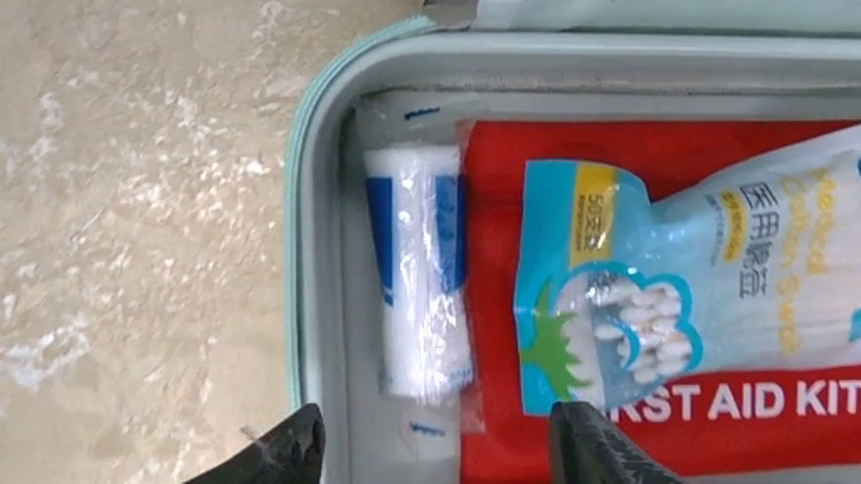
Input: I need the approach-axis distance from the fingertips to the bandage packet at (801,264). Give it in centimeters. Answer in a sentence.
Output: Looking down the gripper's axis, the fingertips are behind the bandage packet at (801,264) by 9.1 centimetres.
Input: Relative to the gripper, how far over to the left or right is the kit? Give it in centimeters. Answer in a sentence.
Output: The off-center distance of the kit from the gripper centerline is 4.1 centimetres to the right.
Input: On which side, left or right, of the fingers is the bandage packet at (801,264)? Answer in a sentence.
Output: The bandage packet at (801,264) is positioned to the gripper's right.
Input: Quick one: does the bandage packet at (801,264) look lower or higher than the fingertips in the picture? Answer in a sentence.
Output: In the picture, the bandage packet at (801,264) appears higher than the fingertips.
